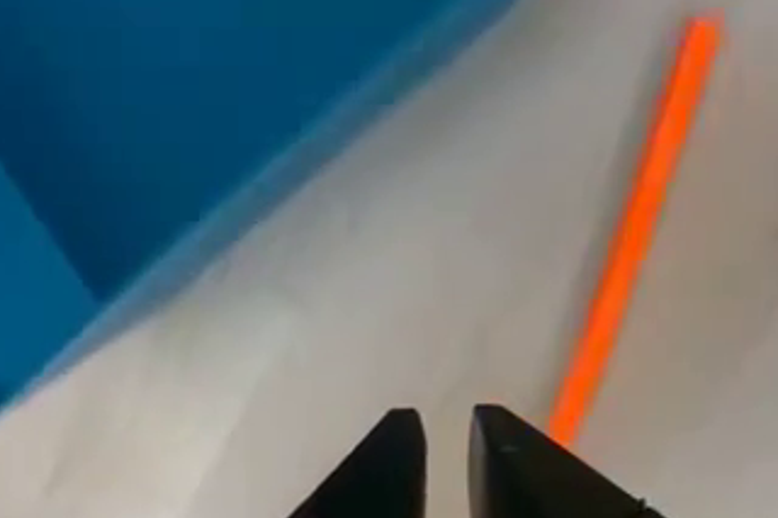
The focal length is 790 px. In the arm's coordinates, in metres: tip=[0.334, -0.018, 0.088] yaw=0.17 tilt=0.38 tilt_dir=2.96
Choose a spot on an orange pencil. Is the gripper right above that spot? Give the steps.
Orange pencil: at (630, 229)
Going straight down, the gripper lands at: (540, 310)
Gap right in the picture ≈ 0.020 m
Gap up in the picture ≈ 0.022 m
Picture right, in the arm's axes = (cos(yaw), sin(yaw)) = (cos(0.17), sin(0.17)) = (0.986, 0.169)
Picture up, in the arm's axes = (-sin(yaw), cos(yaw)) = (-0.169, 0.986)
Move = gap right × picture right + gap up × picture up = 0.020 × (0.986, 0.169) + 0.022 × (-0.169, 0.986) = (0.016, 0.025) m
Goal = tip + move = (0.334, -0.018) + (0.016, 0.025) = (0.350, 0.007) m
Length of the move = √(0.016² + 0.025²) = 0.030 m
Lined up (within 0.02 m)? 0.030 ≥ 0.02, so no
